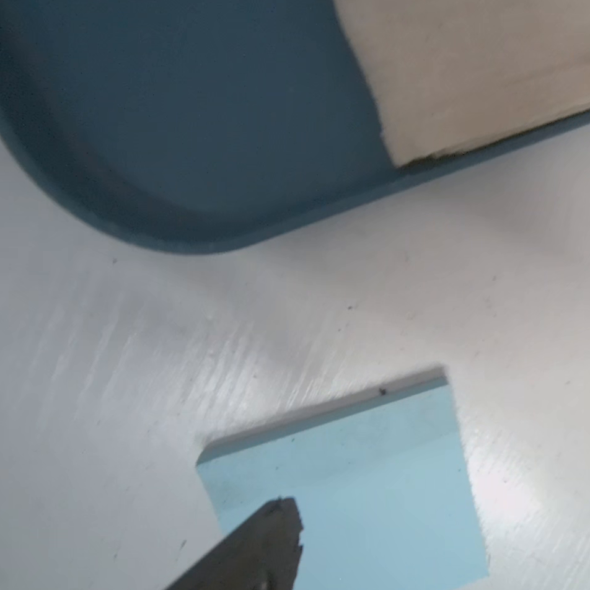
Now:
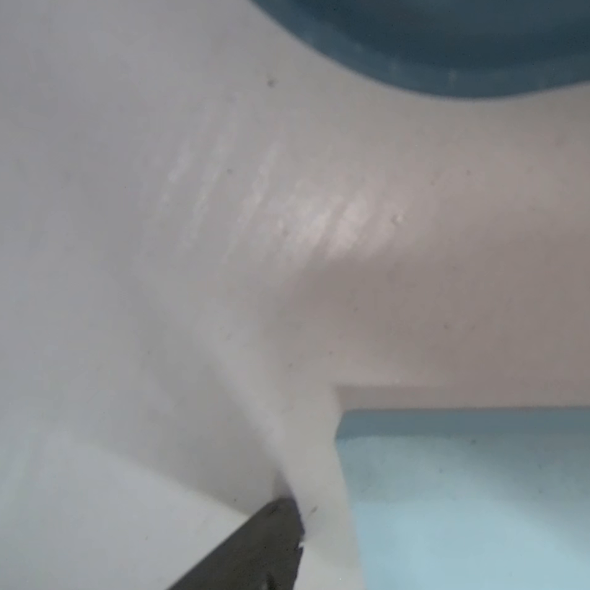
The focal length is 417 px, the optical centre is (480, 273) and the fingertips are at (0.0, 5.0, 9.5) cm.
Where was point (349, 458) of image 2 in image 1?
[207, 477]
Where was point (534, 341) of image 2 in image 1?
[317, 369]
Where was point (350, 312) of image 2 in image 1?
[190, 382]
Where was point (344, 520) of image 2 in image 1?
[215, 524]
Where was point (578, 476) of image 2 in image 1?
[366, 445]
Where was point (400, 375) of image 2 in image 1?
[237, 414]
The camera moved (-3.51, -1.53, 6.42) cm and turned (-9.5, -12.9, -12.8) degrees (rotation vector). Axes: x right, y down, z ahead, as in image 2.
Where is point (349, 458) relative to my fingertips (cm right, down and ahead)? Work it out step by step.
In image 1: (207, 477)
Lens distortion: small
Without the rotation = (207, 477) rotated by (9.5, 12.9, 12.8) degrees = (311, 336)
Shift in y = 336 - 458 = -122 px
Pixels from centre = 336 - 273 = 63 px
Depth = (focal length * move down - pixels from centre * move ahead) / shift = (417 * (-1.53) - 63 * 6.42) / (-122) = (-638.01 - 404.46) / (-122) = -1042.47 / (-122) = 8.5 cm
Right of the camera ~ -2.7 cm
Down from the camera ~ 3.5 cm
From the fingertips = (right, down, depth) - fingertips = (-2.7, 3.5, 8.5) - (0.0, 5.0, 9.5) = (-2.7, -1.5, -1.0) cm
Between the fingers? no
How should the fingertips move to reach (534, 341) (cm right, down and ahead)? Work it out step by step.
In image 1: (317, 369)
Lens distortion: small
Without the rotation = (317, 369) rotated by (9.5, 12.9, 12.8) degrees = (411, 270)
Shift in x = 411 - 534 = -123 px
Pixels from centre = 411 - 480 = -69 px
Depth = (focal length * move right - pixels from centre * move ahead) / shift = (417 * (-3.51) - (-69) * 6.42) / (-123) = (-1463.67 - (-442.98)) / (-123) = -1020.69 / (-123) = 8.3 cm
Right of the camera = (x - centre x) * depth / focal length = (534 - 480) * 8.3 / 417 = 1.1 cm
Down from the camera = (y - centre y) * depth / focal length = (341 - 273) * 8.3 / 417 = 1.4 cm
From the fingertips = (right, down, depth) - fingertips = (1.1, 1.4, 8.3) - (0.0, 5.0, 9.5) = (1.1, -3.6, -1.2) cm
Between the fingers? no
